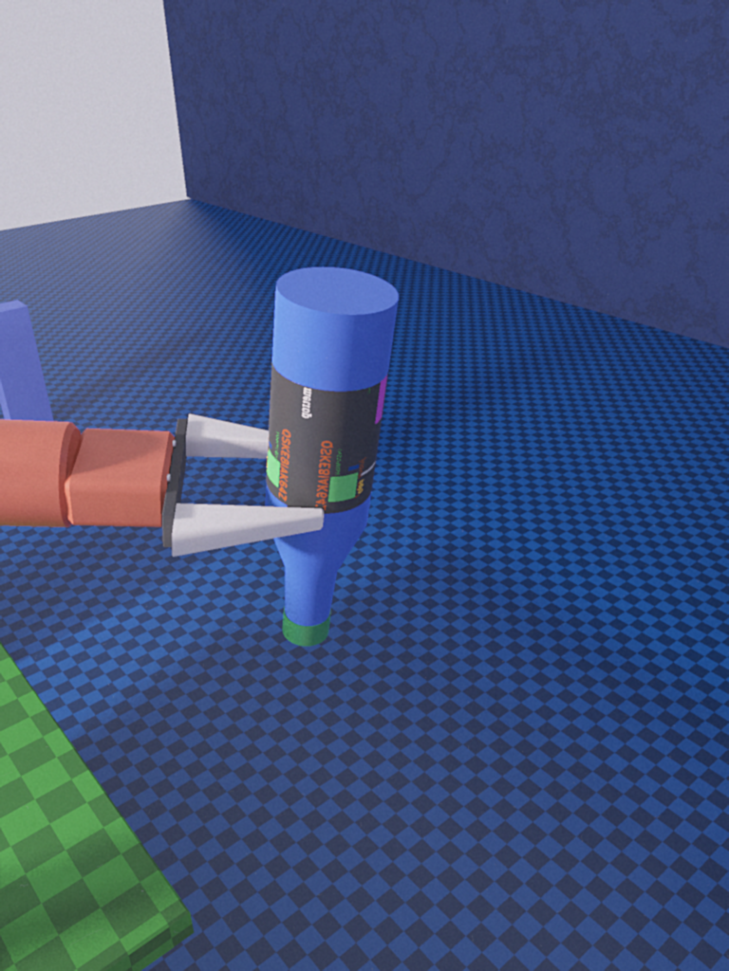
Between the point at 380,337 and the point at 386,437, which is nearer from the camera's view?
the point at 380,337

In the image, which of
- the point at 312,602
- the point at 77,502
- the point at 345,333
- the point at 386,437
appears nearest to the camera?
the point at 345,333

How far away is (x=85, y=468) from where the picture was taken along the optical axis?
435mm

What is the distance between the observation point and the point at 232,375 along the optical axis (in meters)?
3.074

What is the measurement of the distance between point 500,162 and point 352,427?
11.974ft

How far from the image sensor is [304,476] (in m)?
0.437

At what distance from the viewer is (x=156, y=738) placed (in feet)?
5.122

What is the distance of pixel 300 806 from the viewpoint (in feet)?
4.668

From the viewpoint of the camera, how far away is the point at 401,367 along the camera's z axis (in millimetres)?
3107

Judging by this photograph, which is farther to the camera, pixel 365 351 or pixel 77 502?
pixel 77 502

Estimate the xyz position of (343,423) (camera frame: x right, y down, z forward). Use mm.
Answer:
(-11, -31, 419)

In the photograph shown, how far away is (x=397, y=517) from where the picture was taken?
221.0 centimetres

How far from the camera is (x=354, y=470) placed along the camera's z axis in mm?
440

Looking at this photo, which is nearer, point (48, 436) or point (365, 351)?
point (365, 351)

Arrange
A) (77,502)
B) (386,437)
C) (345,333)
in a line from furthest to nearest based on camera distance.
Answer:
(386,437), (77,502), (345,333)

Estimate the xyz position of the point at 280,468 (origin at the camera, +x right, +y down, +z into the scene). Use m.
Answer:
(-0.045, -0.009, 0.444)

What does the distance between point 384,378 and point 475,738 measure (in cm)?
125.3

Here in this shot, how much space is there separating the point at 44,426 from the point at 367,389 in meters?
0.173

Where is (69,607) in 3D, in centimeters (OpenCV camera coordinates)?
(-67.3, 27.8, 190.5)

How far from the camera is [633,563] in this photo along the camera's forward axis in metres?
2.010

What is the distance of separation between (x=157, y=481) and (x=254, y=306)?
344.0 centimetres

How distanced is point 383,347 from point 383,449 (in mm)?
2134

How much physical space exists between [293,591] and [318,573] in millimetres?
27
